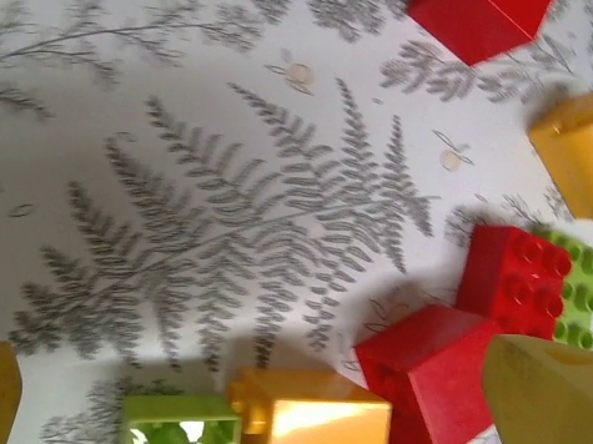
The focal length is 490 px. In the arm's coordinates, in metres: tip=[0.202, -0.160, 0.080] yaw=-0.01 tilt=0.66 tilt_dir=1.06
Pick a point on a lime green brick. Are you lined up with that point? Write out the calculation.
Lime green brick: pixel (177, 438)
Spot straight below the gripper: (175, 312)
Gap right in the image ≈ -0.003 m
Gap up in the image ≈ -0.033 m
Image right, in the arm's axes = (cos(yaw), sin(yaw)) = (cos(-0.01), sin(-0.01)) = (1.000, -0.010)
Image up, in the arm's axes = (-sin(yaw), cos(yaw)) = (0.010, 1.000)
Move = gap right * image right + gap up * image up = -0.003 * (1.000, -0.010) + (-0.033) * (0.010, 1.000) = (-0.003, -0.033) m
Goal = tip + move = (0.202, -0.160) + (-0.003, -0.033) = (0.199, -0.193) m
Distance to move = sqrt((-0.003)^2 + (-0.033)^2) = 0.033 m
Lined up (within 0.02 m)? 0.033 >= 0.02, so no
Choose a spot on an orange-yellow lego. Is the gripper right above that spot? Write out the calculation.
Orange-yellow lego: pixel (313, 425)
Spot straight below the gripper: (175, 312)
Gap right in the image ≈ 0.033 m
Gap up in the image ≈ -0.031 m
Image right, in the arm's axes = (cos(yaw), sin(yaw)) = (cos(-0.01), sin(-0.01)) = (1.000, -0.010)
Image up, in the arm's axes = (-sin(yaw), cos(yaw)) = (0.010, 1.000)
Move = gap right * image right + gap up * image up = 0.033 * (1.000, -0.010) + (-0.031) * (0.010, 1.000) = (0.033, -0.031) m
Goal = tip + move = (0.202, -0.160) + (0.033, -0.031) = (0.235, -0.191) m
Distance to move = sqrt(0.033^2 + (-0.031)^2) = 0.045 m
Lined up (within 0.02 m)? 0.045 >= 0.02, so no
